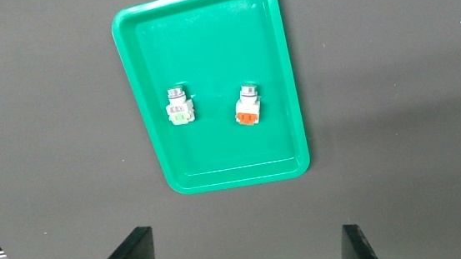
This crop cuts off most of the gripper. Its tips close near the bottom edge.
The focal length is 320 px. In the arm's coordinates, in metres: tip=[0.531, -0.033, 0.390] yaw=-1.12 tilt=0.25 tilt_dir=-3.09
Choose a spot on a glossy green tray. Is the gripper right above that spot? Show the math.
Glossy green tray: at (212, 40)
Spot straight below the gripper: (285, 91)
Error right in the image ~ -0.120 m
Error up in the image ~ 0.077 m
Image right, in the arm's axes = (cos(yaw), sin(yaw)) = (cos(-1.12), sin(-1.12)) = (0.436, -0.900)
Image up, in the arm's axes = (-sin(yaw), cos(yaw)) = (0.900, 0.436)
Move = error right * image right + error up * image up = -0.120 * (0.436, -0.900) + 0.077 * (0.900, 0.436) = (0.017, 0.142) m
Target = tip + move = (0.531, -0.033) + (0.017, 0.142) = (0.548, 0.109) m
Distance to move = sqrt(0.017**2 + 0.142**2) = 0.143 m
Lined up (within 0.02 m)? 0.143 >= 0.02, so no
